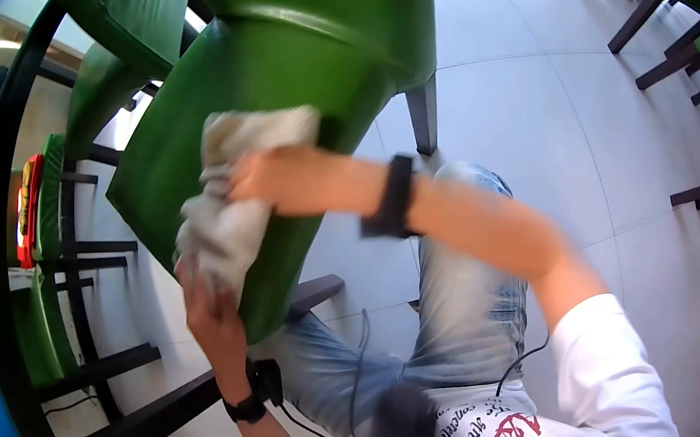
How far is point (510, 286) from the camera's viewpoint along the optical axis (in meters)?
0.36

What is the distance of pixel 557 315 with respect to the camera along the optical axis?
8.05 inches

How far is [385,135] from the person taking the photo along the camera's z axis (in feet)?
2.47

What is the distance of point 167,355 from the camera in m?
0.96

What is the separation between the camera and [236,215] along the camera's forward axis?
0.907ft

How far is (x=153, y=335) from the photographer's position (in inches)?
38.09

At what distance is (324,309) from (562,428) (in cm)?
66.7

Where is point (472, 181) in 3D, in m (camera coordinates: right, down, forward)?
(0.176, -0.055, 0.394)

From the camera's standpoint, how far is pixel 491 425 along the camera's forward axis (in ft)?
0.69

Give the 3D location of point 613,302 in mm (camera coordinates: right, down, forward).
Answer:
(228, 70, 169)

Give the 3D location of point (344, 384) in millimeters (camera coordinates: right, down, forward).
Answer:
(-14, 280, 439)

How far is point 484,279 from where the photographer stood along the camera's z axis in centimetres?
36.6

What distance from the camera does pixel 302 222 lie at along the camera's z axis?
344mm
